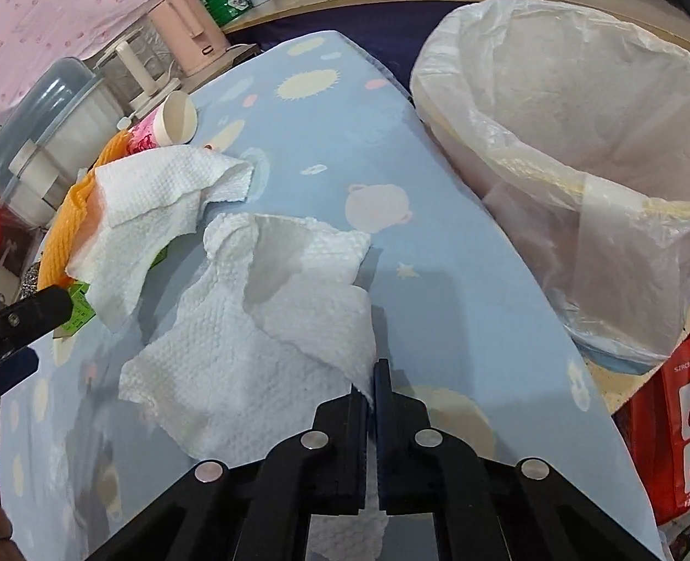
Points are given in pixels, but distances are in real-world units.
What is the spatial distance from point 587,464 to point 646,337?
0.116m

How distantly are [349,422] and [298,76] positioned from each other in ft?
1.102

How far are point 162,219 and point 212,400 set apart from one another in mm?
126

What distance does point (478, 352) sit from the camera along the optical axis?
12.2 cm

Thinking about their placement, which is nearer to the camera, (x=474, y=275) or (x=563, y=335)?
(x=563, y=335)

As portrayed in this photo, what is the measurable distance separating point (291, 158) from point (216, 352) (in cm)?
14.1

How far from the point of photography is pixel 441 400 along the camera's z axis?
11.7 centimetres

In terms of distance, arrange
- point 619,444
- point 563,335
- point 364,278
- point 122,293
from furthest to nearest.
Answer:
1. point 122,293
2. point 364,278
3. point 563,335
4. point 619,444

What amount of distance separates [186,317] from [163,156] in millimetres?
133

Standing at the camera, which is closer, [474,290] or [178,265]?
[474,290]

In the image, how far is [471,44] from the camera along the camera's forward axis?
0.191m

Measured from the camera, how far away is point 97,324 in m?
0.225

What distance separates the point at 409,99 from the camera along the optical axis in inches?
9.15

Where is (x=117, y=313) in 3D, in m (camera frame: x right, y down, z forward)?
(-0.142, 0.019, 0.177)

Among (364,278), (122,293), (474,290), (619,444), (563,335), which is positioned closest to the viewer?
(619,444)

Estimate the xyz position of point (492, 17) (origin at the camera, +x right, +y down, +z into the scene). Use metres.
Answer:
(0.111, -0.210, 0.190)

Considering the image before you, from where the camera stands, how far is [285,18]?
57.9 cm

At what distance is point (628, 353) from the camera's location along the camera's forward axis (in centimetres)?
16.0

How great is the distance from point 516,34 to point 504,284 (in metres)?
0.238

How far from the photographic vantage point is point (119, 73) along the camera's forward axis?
1.947 feet

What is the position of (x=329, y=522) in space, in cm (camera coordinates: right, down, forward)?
(-0.8, 9.0, 10.4)

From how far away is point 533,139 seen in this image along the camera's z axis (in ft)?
0.972

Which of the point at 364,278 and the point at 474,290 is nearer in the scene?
the point at 474,290
